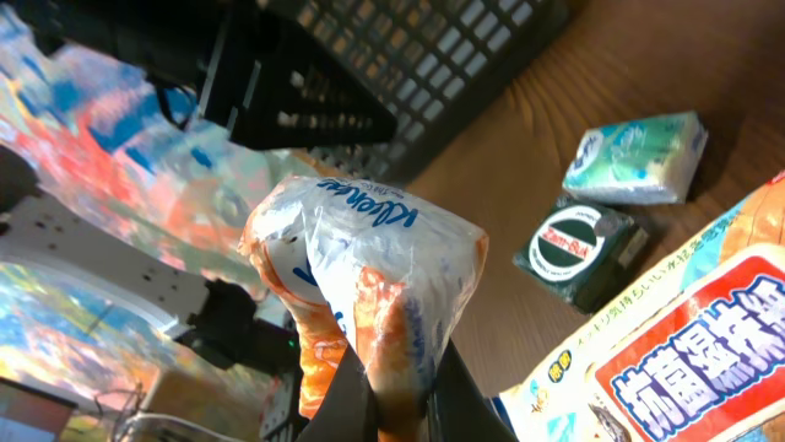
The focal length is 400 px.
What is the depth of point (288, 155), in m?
1.038
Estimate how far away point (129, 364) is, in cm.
149.5
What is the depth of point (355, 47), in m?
0.442
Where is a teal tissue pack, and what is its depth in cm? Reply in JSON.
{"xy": [633, 166], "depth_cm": 24.2}
